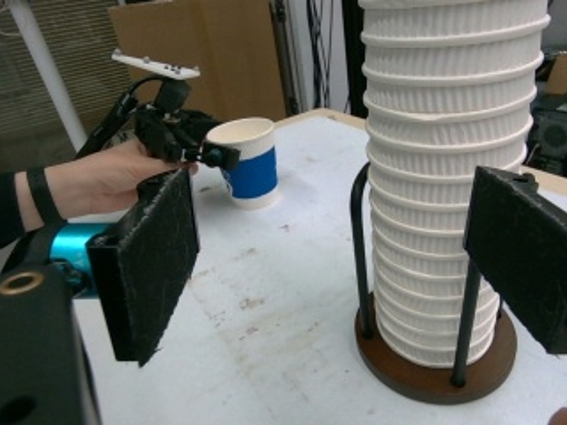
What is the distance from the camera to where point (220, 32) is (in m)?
1.81

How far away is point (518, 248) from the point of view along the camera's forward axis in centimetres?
8.3

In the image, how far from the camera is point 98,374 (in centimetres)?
29.2

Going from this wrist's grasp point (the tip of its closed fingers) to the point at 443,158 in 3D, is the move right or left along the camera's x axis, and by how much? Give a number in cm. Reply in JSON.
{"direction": "right", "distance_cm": 5.6}

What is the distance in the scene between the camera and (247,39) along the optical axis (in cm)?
186.4

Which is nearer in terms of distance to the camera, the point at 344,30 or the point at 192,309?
the point at 192,309

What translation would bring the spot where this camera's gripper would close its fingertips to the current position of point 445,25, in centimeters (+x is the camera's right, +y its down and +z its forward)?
(4.6, -7.6, 2.8)

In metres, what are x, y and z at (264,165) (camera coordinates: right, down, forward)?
(-0.021, -0.054, 0.447)

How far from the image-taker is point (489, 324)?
22.6cm

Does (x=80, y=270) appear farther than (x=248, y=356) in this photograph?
No

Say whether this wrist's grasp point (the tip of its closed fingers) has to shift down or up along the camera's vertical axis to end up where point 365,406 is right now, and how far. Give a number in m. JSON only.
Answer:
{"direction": "down", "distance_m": 0.113}

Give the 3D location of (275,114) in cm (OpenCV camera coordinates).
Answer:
(-4.0, -53.3, 209.3)

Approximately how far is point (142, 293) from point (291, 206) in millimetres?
389

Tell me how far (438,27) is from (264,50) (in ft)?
6.35

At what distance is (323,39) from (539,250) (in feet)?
4.80

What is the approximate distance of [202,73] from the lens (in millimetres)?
1859

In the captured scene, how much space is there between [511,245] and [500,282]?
0.01 m

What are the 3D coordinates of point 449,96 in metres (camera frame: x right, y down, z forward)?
(0.067, -0.047, 0.152)

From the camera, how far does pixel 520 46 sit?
14.4cm

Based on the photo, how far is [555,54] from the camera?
2.69 metres

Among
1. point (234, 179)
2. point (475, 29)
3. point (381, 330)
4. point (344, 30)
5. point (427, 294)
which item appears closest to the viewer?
point (475, 29)

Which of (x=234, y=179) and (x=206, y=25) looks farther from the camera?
(x=206, y=25)

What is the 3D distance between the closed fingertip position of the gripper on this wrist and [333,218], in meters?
0.31

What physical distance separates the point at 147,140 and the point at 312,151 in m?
0.26

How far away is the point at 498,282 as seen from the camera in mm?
91

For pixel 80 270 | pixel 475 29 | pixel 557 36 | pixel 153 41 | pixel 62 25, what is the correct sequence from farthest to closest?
pixel 557 36
pixel 62 25
pixel 153 41
pixel 475 29
pixel 80 270

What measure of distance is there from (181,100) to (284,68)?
1741mm
